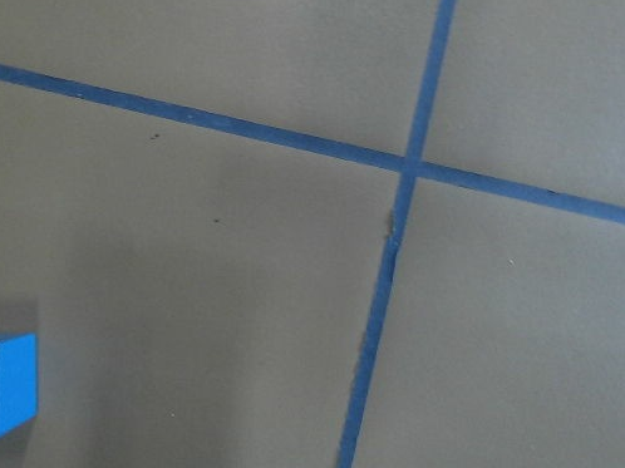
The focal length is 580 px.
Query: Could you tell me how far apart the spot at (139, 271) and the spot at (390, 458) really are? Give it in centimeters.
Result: Around 19.2 centimeters, point to point.
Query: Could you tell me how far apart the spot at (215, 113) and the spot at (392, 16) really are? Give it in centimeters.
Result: Around 12.7 centimeters, point to point.
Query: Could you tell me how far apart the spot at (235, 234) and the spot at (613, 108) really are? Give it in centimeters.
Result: Around 24.9 centimeters, point to point.
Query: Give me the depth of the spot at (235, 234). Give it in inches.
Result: Depth: 14.1 inches.
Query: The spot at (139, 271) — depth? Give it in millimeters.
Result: Roughly 355 millimeters from the viewpoint.
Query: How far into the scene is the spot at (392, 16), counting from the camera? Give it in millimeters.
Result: Its depth is about 368 millimeters.
